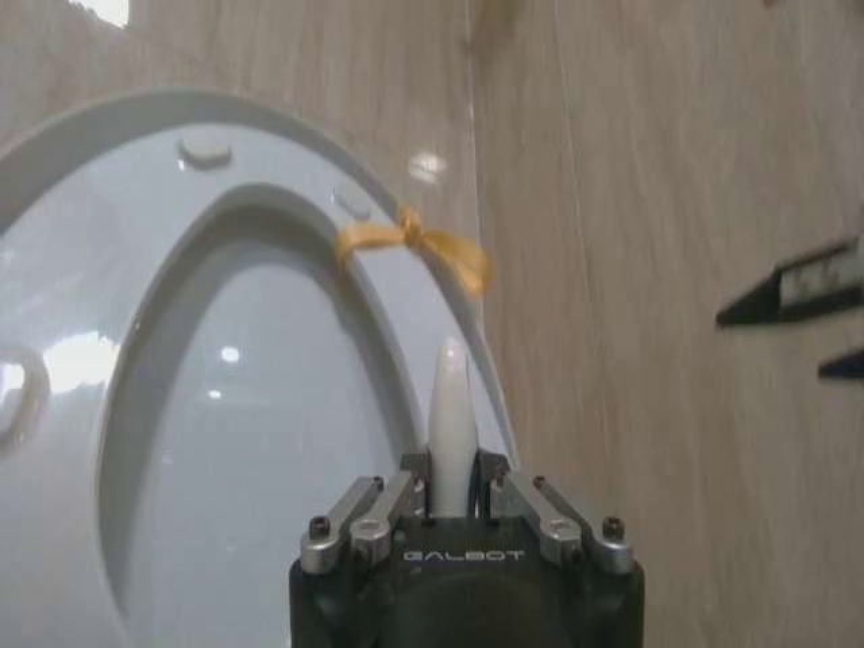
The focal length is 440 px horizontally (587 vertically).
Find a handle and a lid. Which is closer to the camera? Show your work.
Handle: pixel (447, 427), depth ≈ 18.6 cm
Lid: pixel (123, 269), depth ≈ 27.8 cm
Depths: 18.6 < 27.8
Closer to the camera: handle
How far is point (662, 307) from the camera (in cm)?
62.8
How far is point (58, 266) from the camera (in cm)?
25.6
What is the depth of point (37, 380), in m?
0.221
